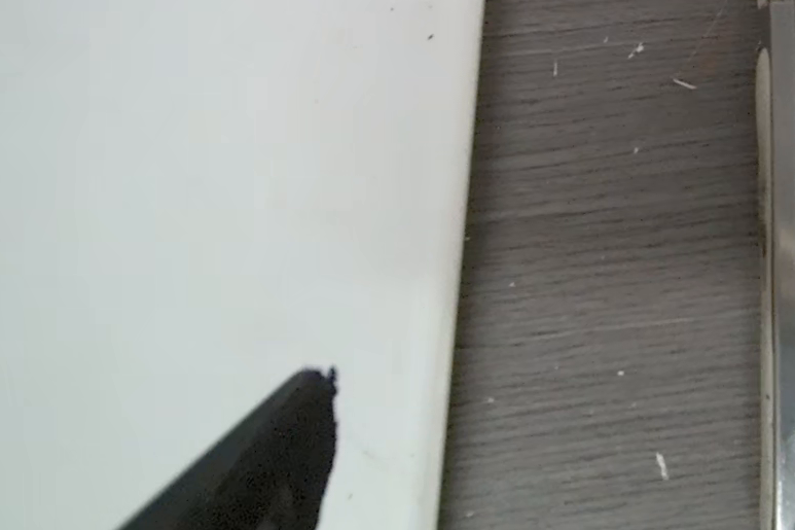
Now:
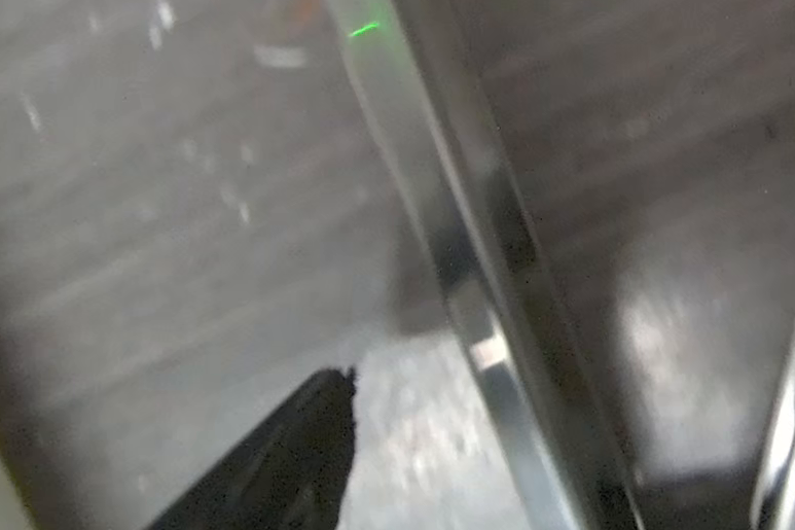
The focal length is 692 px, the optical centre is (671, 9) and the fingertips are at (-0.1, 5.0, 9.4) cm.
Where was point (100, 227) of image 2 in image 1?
[560, 132]
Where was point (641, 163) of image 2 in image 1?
out of view
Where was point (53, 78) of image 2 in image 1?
[574, 56]
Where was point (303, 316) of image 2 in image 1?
[643, 214]
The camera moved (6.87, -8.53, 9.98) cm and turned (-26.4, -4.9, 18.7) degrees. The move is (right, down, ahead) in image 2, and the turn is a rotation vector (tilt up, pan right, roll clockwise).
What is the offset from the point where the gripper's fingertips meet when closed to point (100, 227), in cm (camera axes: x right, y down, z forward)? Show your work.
Match in image 1: (560, 132)
Lens distortion: small
With the camera's turn undone = (560, 132) rotated by (26.4, 4.9, -18.7) degrees = (611, -167)
Shift in x = 611 − 100 = 511 px
Pixels from centre = 611 − 671 = -60 px
Depth = (focal length × move right − pixels from centre × move ahead) ÷ shift = (692 × 6.87 − (-60) × 9.98) ÷ 511 = (4754.04 − (-598.8)) ÷ 511 = 5352.84 ÷ 511 = 10.5 cm
Right of the camera ≈ -8.7 cm
Down from the camera ≈ 3.1 cm
From the fingertips = (right, down, depth) − fingertips = (-8.7, 3.1, 10.5) − (-0.1, 5.0, 9.4) = (-8.6, -1.9, 1.1) cm
Would the fingertips close on that exact spot? no
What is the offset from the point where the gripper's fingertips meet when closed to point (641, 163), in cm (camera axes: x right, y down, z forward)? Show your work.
Match in image 1: out of view, so can't triangulate
Depth by eye ≈ 10.0 cm
Right of the camera = (x − centre x) × depth ÷ focal length = (641 − 671) × 10.0 ÷ 692 = -0.4 cm
Down from the camera = (y − centre y) × depth ÷ focal length = (163 − 9) × 10.0 ÷ 692 = 2.2 cm
From the fingertips = (right, down, depth) − fingertips = (-0.4, 2.2, 10.0) − (-0.1, 5.0, 9.4) = (-0.3, -2.8, 0.6) cm
Would the fingertips close on that exact spot? no
